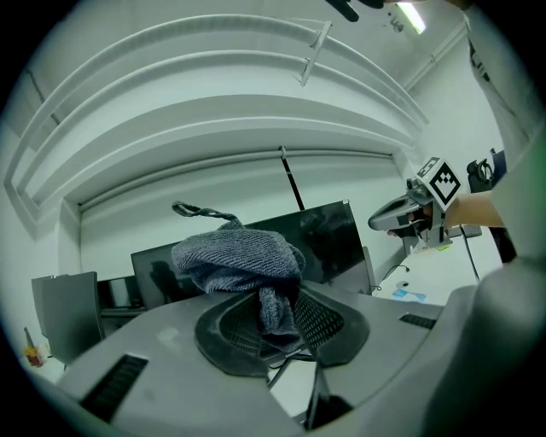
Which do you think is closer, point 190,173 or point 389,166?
point 190,173

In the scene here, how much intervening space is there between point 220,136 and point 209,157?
0.17 metres

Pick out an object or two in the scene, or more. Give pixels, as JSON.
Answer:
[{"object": "blue-grey ribbed cloth", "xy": [235, 257]}]

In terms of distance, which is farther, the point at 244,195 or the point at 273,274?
the point at 244,195

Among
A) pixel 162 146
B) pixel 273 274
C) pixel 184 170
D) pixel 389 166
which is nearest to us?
pixel 273 274

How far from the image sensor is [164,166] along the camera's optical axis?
0.64 metres

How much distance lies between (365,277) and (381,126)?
1735 mm

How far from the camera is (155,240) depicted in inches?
22.32

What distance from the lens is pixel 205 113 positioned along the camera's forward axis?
59.7 centimetres

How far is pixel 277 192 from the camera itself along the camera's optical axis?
81.1 cm

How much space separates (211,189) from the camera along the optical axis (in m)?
0.72

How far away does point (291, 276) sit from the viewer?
95 mm

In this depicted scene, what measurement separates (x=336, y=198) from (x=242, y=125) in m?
0.80

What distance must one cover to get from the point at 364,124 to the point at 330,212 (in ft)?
4.56

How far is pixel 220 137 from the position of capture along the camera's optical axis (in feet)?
2.07

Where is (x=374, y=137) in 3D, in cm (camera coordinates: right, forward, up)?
(101.2, 99.8, 82.0)

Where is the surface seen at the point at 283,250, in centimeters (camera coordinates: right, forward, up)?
(0.7, 10.0, -2.6)

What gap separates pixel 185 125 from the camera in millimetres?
603
